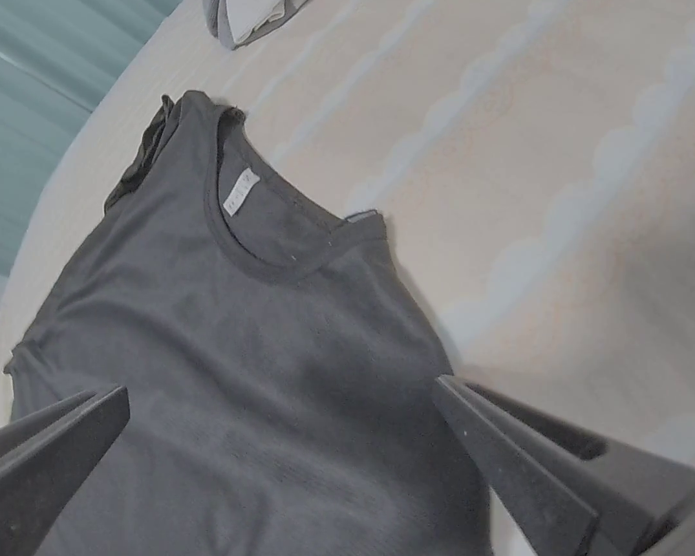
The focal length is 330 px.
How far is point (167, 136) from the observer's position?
12.33 inches

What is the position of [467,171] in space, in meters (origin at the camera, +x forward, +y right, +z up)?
(0.141, 0.053, 0.044)

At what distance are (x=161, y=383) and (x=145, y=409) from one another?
0.023 m

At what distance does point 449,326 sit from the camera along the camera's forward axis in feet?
0.420

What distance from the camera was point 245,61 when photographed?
29.3 centimetres

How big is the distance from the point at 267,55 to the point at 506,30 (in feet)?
0.732

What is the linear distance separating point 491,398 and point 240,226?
0.171 m

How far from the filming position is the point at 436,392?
10.5cm

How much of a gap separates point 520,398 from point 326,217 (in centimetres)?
11.8

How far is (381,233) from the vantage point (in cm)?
15.2

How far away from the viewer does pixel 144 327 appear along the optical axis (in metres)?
0.220

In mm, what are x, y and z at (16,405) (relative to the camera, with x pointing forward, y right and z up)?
(331, -459, -213)

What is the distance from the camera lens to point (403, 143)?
163 mm

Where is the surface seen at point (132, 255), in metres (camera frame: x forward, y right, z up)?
(0.266, -0.194, 0.016)

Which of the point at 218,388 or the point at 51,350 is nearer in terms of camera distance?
the point at 218,388

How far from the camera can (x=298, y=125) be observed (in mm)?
211

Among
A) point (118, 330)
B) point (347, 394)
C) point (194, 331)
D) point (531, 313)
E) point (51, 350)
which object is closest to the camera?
point (531, 313)

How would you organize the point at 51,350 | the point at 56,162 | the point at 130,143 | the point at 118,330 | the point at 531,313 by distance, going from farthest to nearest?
the point at 56,162, the point at 130,143, the point at 51,350, the point at 118,330, the point at 531,313

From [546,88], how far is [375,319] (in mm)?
126

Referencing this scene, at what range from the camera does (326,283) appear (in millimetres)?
156

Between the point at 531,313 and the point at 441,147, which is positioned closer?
the point at 531,313

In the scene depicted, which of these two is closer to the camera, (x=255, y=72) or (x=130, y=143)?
(x=255, y=72)

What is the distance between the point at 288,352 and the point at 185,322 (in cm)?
8.6
